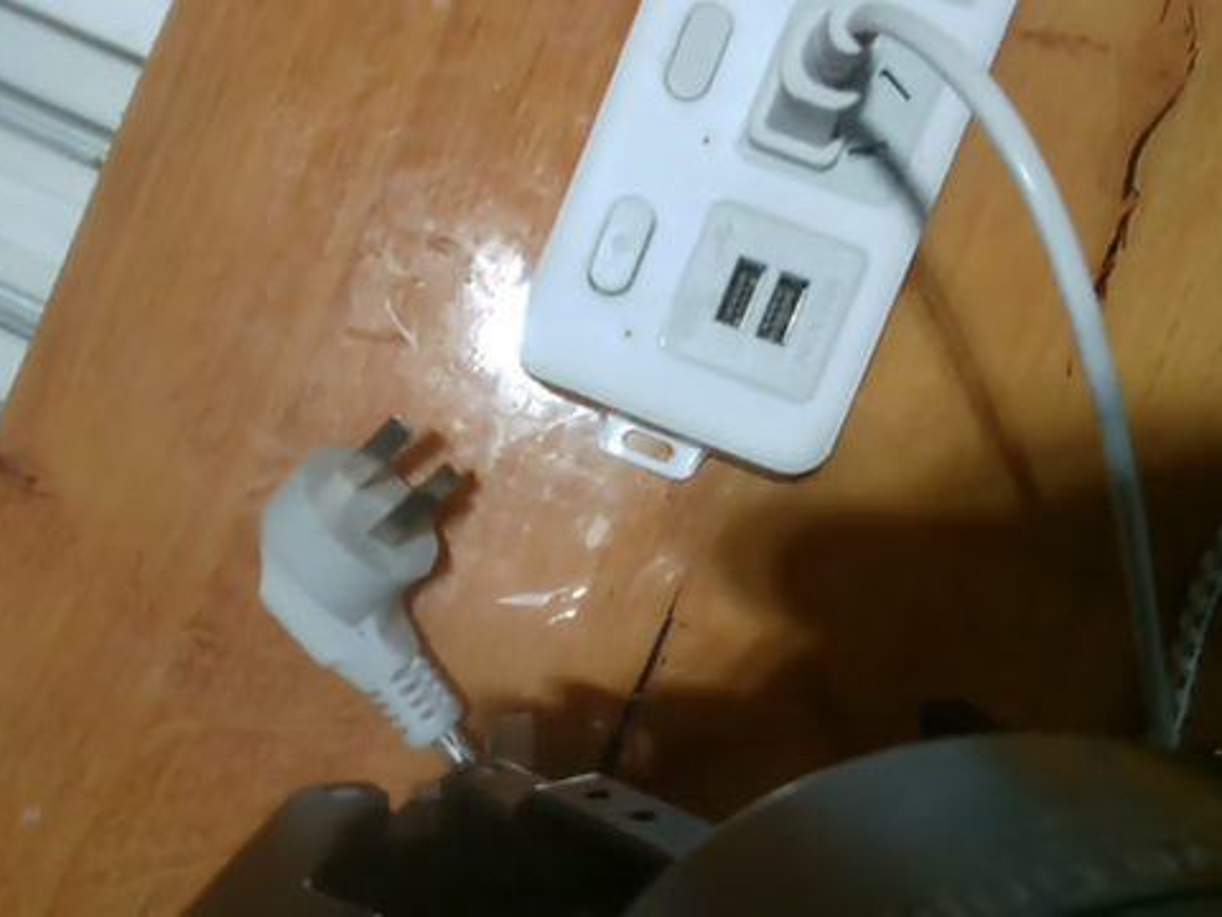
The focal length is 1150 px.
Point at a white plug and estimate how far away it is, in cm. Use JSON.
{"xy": [350, 538], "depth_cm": 23.9}
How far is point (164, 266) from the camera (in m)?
0.28
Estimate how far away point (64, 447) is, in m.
0.28
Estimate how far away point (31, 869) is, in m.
0.28
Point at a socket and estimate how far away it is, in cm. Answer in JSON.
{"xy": [729, 250], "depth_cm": 23.3}
